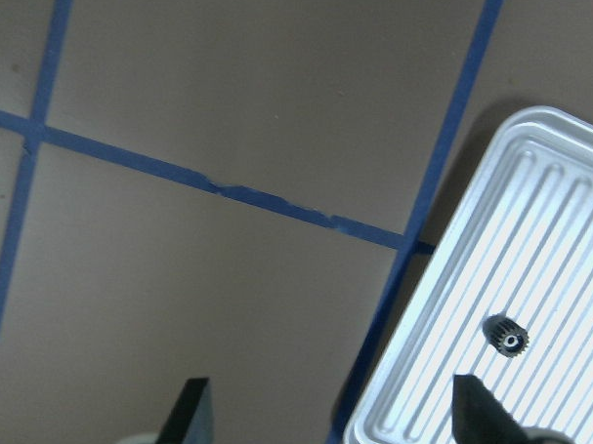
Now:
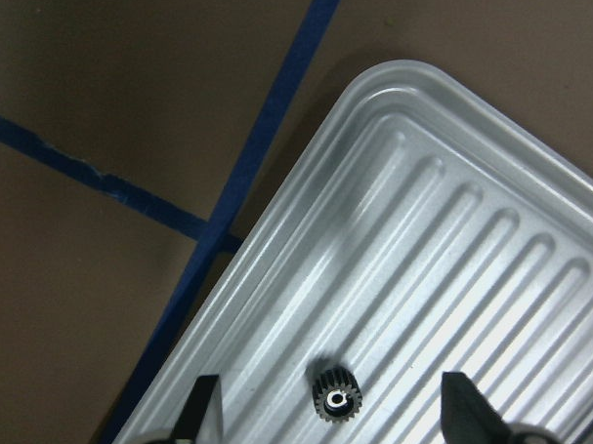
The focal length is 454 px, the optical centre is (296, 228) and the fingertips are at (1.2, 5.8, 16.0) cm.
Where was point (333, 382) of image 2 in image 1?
[508, 329]
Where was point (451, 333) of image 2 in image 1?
[581, 284]
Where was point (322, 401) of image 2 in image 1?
[502, 343]
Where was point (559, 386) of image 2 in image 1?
out of view
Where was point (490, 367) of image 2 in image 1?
out of view
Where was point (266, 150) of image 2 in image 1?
[438, 180]
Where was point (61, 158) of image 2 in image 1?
[300, 211]
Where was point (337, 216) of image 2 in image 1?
[494, 215]
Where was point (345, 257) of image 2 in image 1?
[502, 242]
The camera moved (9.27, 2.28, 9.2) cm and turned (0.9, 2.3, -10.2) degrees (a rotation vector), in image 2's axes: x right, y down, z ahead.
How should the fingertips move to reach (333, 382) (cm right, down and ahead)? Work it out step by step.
Match in image 1: (508, 329)
Lens distortion: small
Without the rotation = (508, 329) rotated by (-0.9, -2.3, 10.2) degrees = (466, 369)
Disparity in x = 466 - 333 = 133 px
Pixels from centre = 466 - 296 = 170 px
Depth = (focal length · move right - pixels from centre · move ahead) / disparity = (454 · 9.27 - 170 · 9.2) / 133 = (4208.58 - 1564) / 133 = 2644.58 / 133 = 19.9 cm
Right of the camera = (x - centre x) · depth / focal length = (333 - 296) · 19.9 / 454 = 1.6 cm
Down from the camera = (y - centre y) · depth / focal length = (382 - 228) · 19.9 / 454 = 6.8 cm
Offset = (right, down, depth) - fingertips = (1.6, 6.8, 19.9) - (1.2, 5.8, 16.0) = (0.4, 1.0, 3.9) cm
If I closed now, would that point be between the fingertips? no
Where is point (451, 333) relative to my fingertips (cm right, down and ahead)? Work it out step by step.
Match in image 1: (581, 284)
Lens distortion: small
Without the rotation = (581, 284) rotated by (-0.9, -2.3, 10.2) degrees = (542, 337)
Disparity in x = 542 - 451 = 91 px
Pixels from centre = 542 - 296 = 246 px
Depth = (focal length · move right - pixels from centre · move ahead) / disparity = (454 · 9.27 - 246 · 9.2) / 91 = (4208.58 - 2263.2) / 91 = 1945.38 / 91 = 21.4 cm
Right of the camera = (x - centre x) · depth / focal length = (451 - 296) · 21.4 / 454 = 7.3 cm
Down from the camera = (y - centre y) · depth / focal length = (333 - 228) · 21.4 / 454 = 4.9 cm
Offset = (right, down, depth) - fingertips = (7.3, 4.9, 21.4) - (1.2, 5.8, 16.0) = (6.1, -0.9, 5.4) cm
If I closed now, would that point be between the fingertips? no
